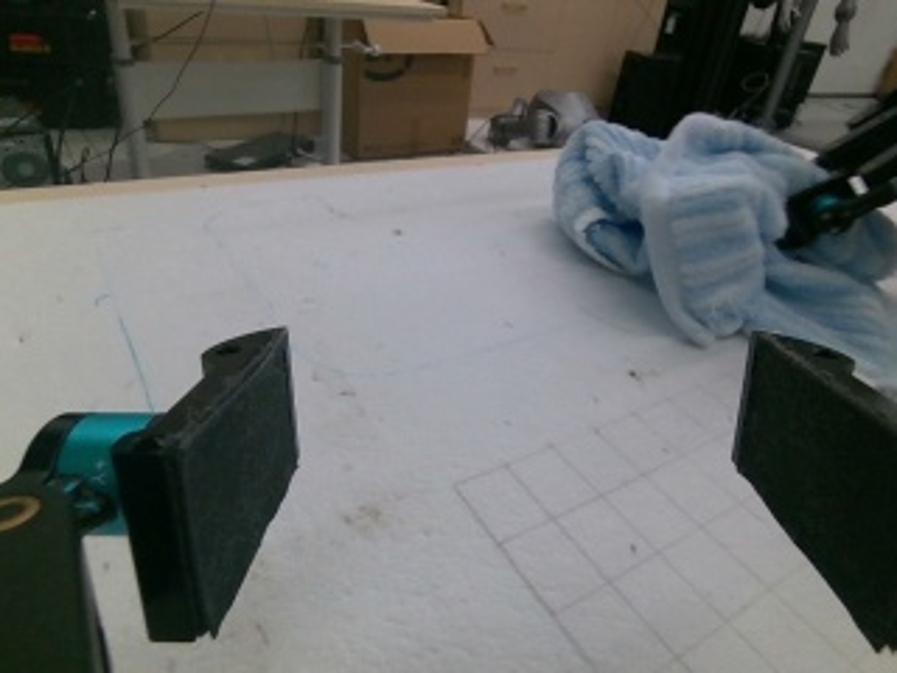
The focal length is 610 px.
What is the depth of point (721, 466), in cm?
20.7
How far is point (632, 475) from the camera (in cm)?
19.8
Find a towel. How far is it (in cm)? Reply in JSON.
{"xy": [668, 206], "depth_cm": 27.3}
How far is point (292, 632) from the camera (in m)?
0.142
